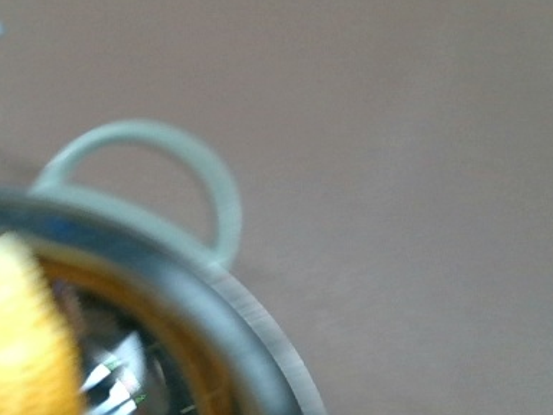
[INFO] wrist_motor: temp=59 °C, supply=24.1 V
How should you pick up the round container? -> Grip it firmly by its handle and keep it level so nothing tips out.
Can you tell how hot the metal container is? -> No, I can't tell from a photo.
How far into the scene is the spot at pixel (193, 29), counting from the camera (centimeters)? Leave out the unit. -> 33.0
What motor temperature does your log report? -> 59 °C
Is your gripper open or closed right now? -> I can't tell, because I can't clearly see my gripper's fingers in this view.
